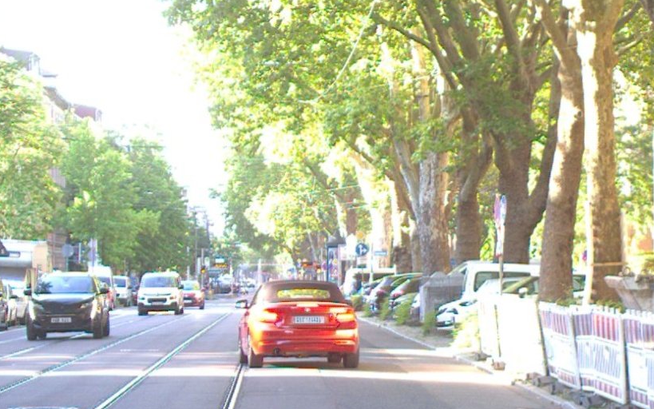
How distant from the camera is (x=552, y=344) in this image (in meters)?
39.3

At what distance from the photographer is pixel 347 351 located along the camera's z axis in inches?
1705

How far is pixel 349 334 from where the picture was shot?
141 feet

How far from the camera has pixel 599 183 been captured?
5731cm

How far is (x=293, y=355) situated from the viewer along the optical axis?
43655 millimetres
